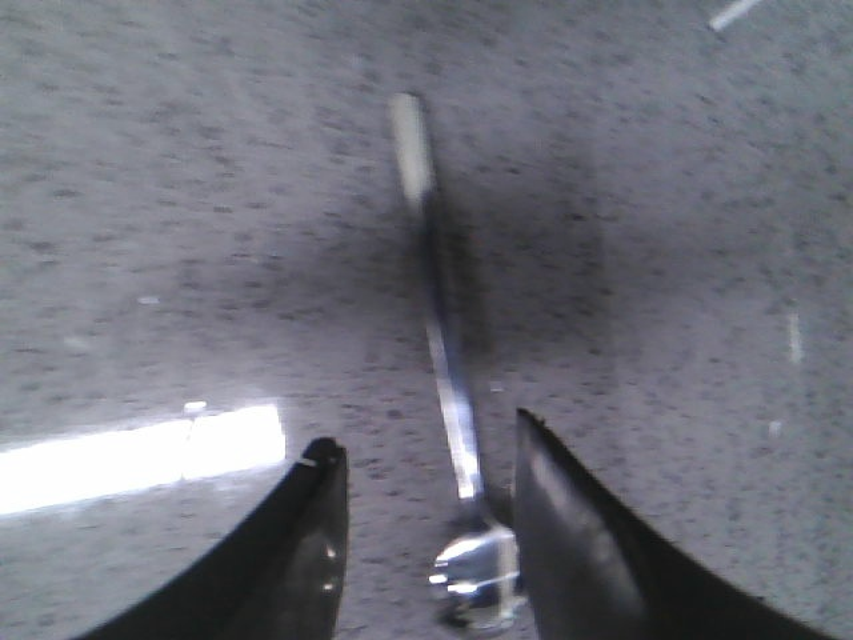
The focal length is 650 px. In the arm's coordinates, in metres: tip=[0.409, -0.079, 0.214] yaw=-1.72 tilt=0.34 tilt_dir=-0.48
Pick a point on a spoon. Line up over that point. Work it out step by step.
Spoon: at (475, 579)
Going straight down, the gripper lands at: (402, 390)
Error right in the image ~ 0.024 m
Error up in the image ~ -0.066 m
Image right, in the arm's axes = (cos(yaw), sin(yaw)) = (cos(-1.72), sin(-1.72)) = (-0.149, -0.989)
Image up, in the arm's axes = (-sin(yaw), cos(yaw)) = (0.989, -0.149)
Move = error right * image right + error up * image up = 0.024 * (-0.149, -0.989) + (-0.066) * (0.989, -0.149) = (-0.069, -0.014) m
Target = tip + move = (0.409, -0.079) + (-0.069, -0.014) = (0.340, -0.093) m
Distance to move = sqrt((-0.069)**2 + (-0.014)**2) = 0.070 m
Already lined up (within 0.02 m)? 0.070 >= 0.02, so no
